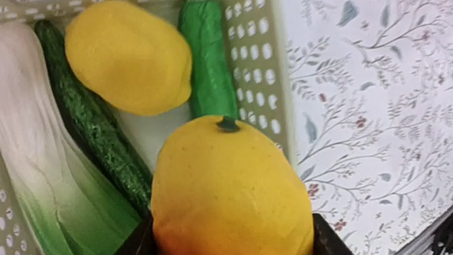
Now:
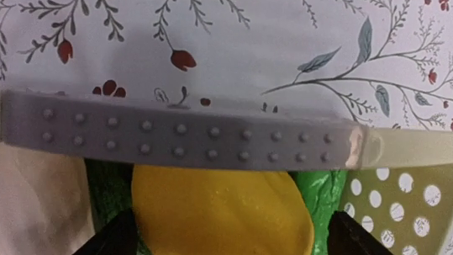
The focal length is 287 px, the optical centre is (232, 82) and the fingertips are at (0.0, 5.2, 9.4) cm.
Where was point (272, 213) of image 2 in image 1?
[153, 31]
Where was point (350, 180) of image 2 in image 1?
[226, 27]
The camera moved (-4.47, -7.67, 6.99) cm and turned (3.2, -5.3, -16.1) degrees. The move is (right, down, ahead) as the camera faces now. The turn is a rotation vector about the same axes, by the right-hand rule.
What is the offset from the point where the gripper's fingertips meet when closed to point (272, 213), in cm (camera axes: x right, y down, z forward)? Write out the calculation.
In image 1: (153, 31)
Lens distortion: too large to triangulate
Depth ≈ 9.5 cm
Right of the camera ≈ 1.5 cm
Down from the camera ≈ 4.7 cm
Offset = (right, down, depth) − fingertips = (1.5, 4.7, 9.5) − (0.0, 5.2, 9.4) = (1.5, -0.5, 0.1) cm
If I closed now, would that point be between the fingertips? yes
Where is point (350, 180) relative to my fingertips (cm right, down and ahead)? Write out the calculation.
In image 1: (226, 27)
Lens distortion: too large to triangulate
Depth ≈ 13.4 cm
Right of the camera ≈ 6.1 cm
Down from the camera ≈ 5.0 cm
Offset = (right, down, depth) − fingertips = (6.1, 5.0, 13.4) − (0.0, 5.2, 9.4) = (6.1, -0.2, 4.0) cm
If I closed now, would that point be between the fingertips? no
